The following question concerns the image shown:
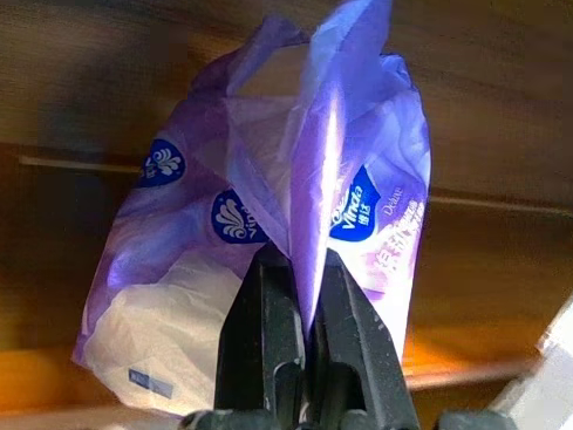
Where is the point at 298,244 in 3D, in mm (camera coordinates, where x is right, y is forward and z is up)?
(2, 83, -5)

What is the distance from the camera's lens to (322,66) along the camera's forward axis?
0.09 metres

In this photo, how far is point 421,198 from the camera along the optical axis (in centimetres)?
14.0

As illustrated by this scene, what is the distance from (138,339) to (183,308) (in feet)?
0.05

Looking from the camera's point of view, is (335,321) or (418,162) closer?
(335,321)

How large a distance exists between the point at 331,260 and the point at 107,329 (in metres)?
0.07

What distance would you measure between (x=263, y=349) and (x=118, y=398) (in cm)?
8.5

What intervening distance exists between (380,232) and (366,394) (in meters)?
0.07

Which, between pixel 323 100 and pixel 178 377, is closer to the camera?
pixel 323 100

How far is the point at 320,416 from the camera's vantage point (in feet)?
0.24

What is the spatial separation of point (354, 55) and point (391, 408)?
69 mm

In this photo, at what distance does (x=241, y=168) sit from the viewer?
114mm

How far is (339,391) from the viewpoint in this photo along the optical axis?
0.237 feet

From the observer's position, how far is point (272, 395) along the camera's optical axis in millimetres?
66

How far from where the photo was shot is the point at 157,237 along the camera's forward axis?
0.416 feet

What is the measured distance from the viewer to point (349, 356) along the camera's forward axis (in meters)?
0.07

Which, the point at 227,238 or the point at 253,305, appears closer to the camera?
the point at 253,305

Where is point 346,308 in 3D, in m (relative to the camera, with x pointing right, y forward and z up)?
(0.010, 0.080, -0.016)

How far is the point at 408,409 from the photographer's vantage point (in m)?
0.07

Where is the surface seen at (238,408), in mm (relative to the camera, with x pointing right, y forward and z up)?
(-7, 65, -28)
